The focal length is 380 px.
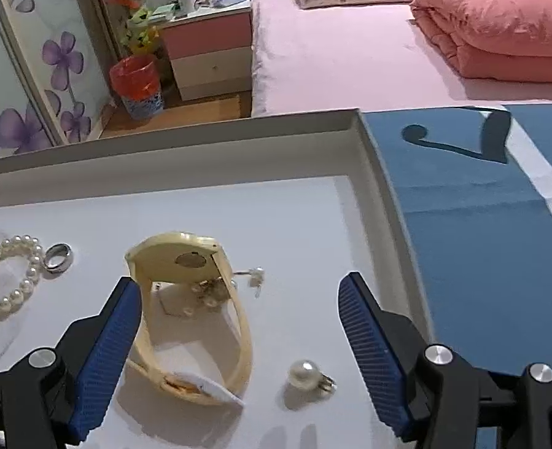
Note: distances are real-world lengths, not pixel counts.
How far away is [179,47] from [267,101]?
1027 mm

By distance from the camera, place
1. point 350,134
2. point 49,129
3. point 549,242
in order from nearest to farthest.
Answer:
point 549,242 → point 350,134 → point 49,129

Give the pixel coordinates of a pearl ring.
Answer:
(306,376)

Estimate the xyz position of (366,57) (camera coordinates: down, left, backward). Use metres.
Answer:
(-0.496, -0.285, -1.046)

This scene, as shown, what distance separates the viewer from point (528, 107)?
269mm

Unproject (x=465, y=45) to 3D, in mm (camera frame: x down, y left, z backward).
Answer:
(-475, -541, -872)

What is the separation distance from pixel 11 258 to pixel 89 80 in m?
1.836

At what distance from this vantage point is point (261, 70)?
1069mm

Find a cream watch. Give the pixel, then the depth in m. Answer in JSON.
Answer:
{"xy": [183, 260], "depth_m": 0.169}

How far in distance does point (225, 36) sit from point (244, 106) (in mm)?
360

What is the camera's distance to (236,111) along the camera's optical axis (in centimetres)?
176.0

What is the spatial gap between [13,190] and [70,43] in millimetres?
1691

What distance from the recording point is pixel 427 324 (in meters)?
0.127

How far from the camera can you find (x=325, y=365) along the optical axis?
0.510 ft

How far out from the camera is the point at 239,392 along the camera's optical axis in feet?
0.488

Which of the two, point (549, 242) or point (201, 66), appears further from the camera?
point (201, 66)

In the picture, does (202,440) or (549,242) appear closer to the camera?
(202,440)

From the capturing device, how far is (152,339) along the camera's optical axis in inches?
6.79

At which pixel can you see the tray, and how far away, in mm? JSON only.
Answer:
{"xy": [303, 217], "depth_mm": 216}

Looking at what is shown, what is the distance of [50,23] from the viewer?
1.315m
